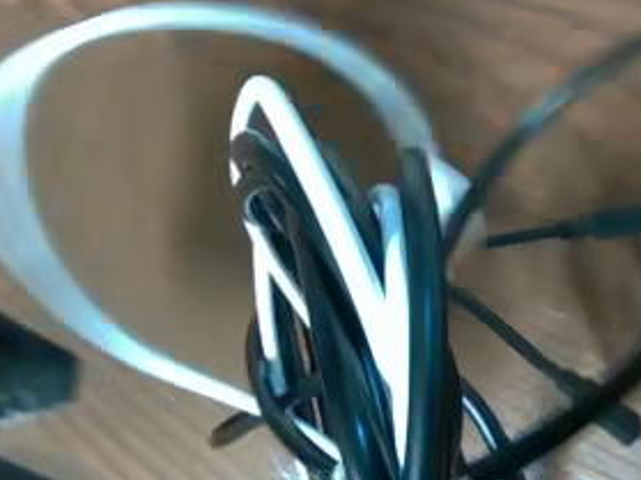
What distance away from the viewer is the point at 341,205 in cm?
10.0

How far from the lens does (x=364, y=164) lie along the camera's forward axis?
27.0 centimetres

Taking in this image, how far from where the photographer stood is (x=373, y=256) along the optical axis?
0.327 ft

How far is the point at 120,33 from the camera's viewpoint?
1.234 feet

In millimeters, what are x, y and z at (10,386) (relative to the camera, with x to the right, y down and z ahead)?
(-86, 42, 215)

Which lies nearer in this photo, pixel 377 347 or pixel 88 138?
pixel 377 347

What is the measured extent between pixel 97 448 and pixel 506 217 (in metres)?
0.194

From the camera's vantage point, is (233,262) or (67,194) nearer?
(233,262)

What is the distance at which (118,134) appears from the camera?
1.170 feet

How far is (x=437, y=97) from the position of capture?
260 millimetres

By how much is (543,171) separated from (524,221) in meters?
0.017

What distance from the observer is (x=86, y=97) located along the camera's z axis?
37.9 cm

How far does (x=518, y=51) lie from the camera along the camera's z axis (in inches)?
9.70

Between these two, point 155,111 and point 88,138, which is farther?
point 88,138

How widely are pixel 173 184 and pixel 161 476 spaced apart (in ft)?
0.395

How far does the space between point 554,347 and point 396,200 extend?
132mm

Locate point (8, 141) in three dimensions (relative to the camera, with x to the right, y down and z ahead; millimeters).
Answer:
(-162, -51, 410)

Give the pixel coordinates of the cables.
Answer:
(348, 343)
